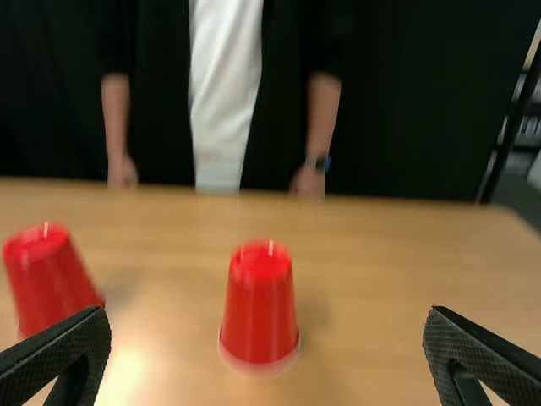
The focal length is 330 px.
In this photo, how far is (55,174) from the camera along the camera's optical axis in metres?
0.810

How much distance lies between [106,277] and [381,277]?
0.404 m

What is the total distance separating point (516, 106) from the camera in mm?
1048

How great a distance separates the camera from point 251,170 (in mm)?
737

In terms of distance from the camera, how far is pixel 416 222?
0.638m

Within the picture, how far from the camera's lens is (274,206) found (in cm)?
67.2

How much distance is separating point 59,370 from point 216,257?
1.476 feet

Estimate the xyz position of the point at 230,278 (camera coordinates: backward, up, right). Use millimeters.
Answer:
(-327, -74, -35)

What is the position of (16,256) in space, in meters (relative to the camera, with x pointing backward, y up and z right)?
(-0.329, -0.053, -0.252)

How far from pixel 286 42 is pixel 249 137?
0.198 meters

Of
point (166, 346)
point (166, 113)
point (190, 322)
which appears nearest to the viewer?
point (166, 346)

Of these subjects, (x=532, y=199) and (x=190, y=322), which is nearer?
(x=190, y=322)

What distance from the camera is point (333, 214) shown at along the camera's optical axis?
65.1 cm

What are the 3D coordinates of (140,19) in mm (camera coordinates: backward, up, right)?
(-606, 345, -232)

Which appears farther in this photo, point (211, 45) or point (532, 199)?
point (532, 199)

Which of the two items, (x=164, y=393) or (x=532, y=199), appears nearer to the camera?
(x=164, y=393)

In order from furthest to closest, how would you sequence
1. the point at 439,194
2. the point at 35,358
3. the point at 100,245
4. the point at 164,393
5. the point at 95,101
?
the point at 439,194 → the point at 95,101 → the point at 100,245 → the point at 164,393 → the point at 35,358

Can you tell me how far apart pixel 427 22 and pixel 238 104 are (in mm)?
549

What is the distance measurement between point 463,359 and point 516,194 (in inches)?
89.29

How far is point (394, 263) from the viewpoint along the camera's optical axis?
52.2 centimetres

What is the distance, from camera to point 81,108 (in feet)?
2.427

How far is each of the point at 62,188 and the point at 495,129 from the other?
1179mm

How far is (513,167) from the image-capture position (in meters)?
2.255
